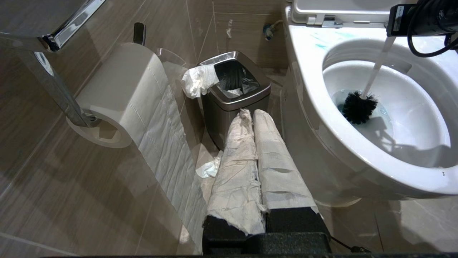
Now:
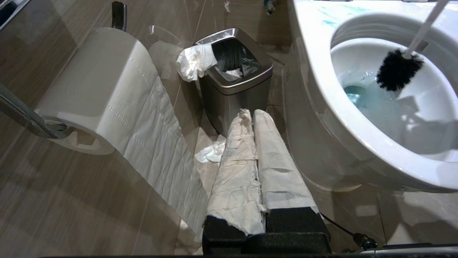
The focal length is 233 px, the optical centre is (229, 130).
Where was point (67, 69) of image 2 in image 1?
[96, 74]
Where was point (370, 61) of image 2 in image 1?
[360, 81]
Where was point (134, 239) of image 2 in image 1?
[136, 244]
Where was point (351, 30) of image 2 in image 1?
[341, 53]
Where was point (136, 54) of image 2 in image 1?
[153, 64]
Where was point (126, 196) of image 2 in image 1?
[131, 199]
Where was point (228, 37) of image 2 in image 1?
[229, 59]
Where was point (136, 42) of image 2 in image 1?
[153, 54]
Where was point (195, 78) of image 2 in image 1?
[198, 95]
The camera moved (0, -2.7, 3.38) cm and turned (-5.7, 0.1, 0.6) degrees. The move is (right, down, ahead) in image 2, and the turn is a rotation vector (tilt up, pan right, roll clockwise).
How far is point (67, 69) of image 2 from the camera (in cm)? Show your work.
Match in image 1: (96, 74)
Lens distortion: small
With the camera's turn undone = (96, 74) rotated by (5.7, -0.1, -0.6) degrees = (91, 50)
Parallax in x = 91 - 67 = 24 px
Pixels from centre = 91 - 229 = -138 px
Depth = (focal length * move right - pixels from centre * move ahead) / parallax = (233 * 0 - (-138) * 3.38) / 24 = (0 - (-466.44)) / 24 = 466.44 / 24 = 19.4 cm
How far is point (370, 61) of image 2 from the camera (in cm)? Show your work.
Match in image 1: (360, 81)
Lens distortion: small
With the camera's turn undone = (360, 81) rotated by (5.7, -0.1, -0.6) degrees = (362, 55)
Parallax in x = 362 - 370 = -8 px, too small to triangulate
Depth ≈ 63.0 cm
